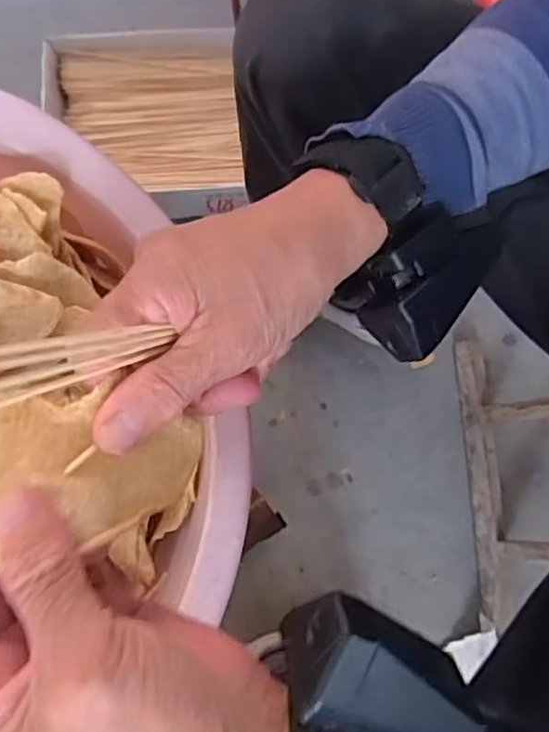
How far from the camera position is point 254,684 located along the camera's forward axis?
24.3 cm

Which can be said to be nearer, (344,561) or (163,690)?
(163,690)

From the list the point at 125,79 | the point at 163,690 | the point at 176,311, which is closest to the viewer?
the point at 163,690

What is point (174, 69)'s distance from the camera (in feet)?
2.440

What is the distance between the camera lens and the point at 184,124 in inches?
29.16

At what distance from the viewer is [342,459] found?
0.775 m

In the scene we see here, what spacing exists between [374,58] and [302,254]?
0.162 m

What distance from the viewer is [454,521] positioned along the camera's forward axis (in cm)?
77.2

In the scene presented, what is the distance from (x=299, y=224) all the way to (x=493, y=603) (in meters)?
0.594

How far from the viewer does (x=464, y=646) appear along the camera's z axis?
729 mm

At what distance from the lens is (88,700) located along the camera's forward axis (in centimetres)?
20.1

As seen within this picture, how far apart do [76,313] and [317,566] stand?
491 millimetres

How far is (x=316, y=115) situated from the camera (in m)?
0.365

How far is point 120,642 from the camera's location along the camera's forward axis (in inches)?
8.39

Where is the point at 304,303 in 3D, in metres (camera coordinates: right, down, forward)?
(0.012, -0.028, 0.265)

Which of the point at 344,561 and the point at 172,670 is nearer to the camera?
the point at 172,670

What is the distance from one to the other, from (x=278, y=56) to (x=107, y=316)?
0.195 m

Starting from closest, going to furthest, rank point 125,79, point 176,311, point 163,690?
point 163,690
point 176,311
point 125,79

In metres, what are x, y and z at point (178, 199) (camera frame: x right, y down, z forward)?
(-0.107, -0.191, 0.713)

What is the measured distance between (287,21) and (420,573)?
1.935 feet

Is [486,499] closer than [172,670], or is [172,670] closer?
[172,670]

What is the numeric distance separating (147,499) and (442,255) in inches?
6.18

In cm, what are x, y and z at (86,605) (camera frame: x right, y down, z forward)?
(-5.9, 7.1, 21.8)
